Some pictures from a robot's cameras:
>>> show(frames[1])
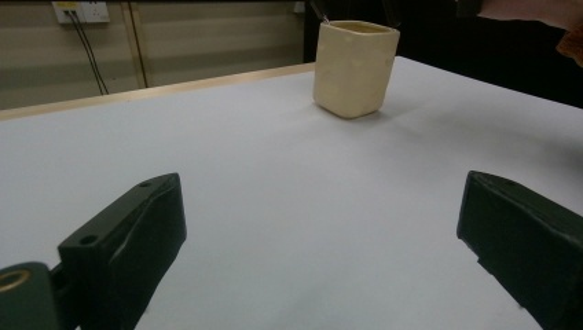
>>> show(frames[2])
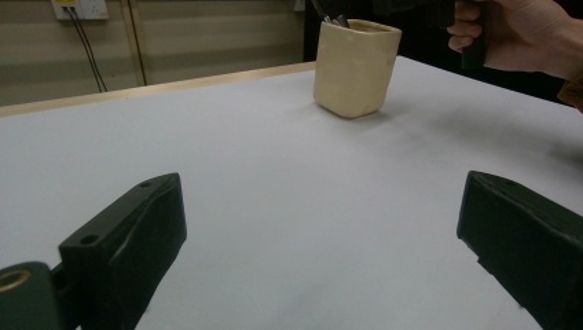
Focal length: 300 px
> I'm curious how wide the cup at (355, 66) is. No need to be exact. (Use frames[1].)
About 0.10 m
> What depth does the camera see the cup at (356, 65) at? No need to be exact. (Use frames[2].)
About 0.35 m
